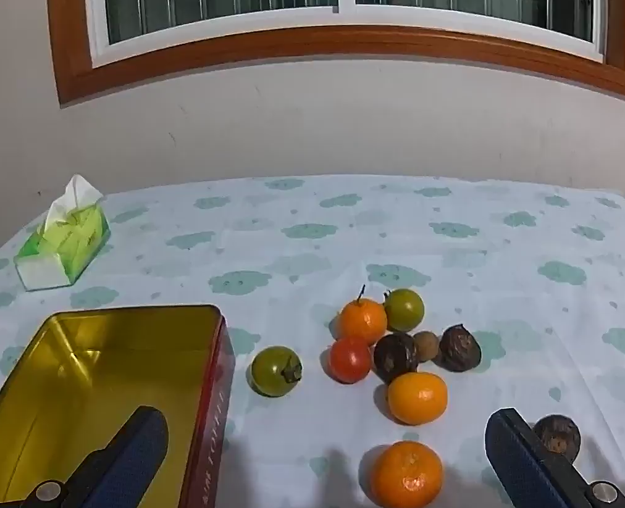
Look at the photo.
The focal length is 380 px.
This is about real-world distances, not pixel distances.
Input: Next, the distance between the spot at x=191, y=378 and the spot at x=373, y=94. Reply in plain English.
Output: Measured point to point, the spot at x=191, y=378 and the spot at x=373, y=94 are 71.5 cm apart.
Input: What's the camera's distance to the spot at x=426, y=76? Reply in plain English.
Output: The spot at x=426, y=76 has a depth from the camera of 75.2 cm.
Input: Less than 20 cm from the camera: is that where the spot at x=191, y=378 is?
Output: No.
